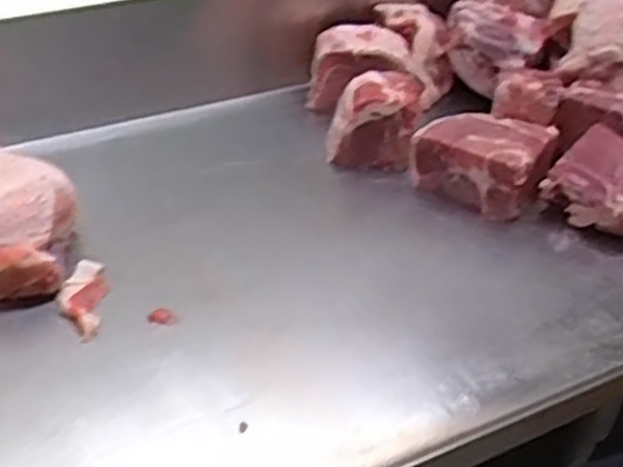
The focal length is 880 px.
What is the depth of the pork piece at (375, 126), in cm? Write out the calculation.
Endpoints: (374, 70), (374, 168)
Physical size ≈ 12.6 cm
Apparent size = 168 − 70 = 98 px
Distance = focal length × physical size ÷ apparent size = 880 × 12.6 ÷ 98 = 113.1 cm
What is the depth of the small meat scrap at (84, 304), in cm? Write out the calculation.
Endpoints: (103, 264), (82, 339)
Physical size ≈ 8.0 cm
Apparent size = √((103 − 82)² + (339 − 264)²) = 78 px
Distance = focal length × physical size ÷ apparent size = 880 × 8.0 ÷ 78 = 90.3 cm
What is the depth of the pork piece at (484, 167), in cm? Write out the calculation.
Endpoints: (409, 157), (553, 157)
Physical size ≈ 17.8 cm
Apparent size = 553 − 409 = 144 px
Distance = focal length × physical size ÷ apparent size = 880 × 17.8 ÷ 144 = 108.8 cm
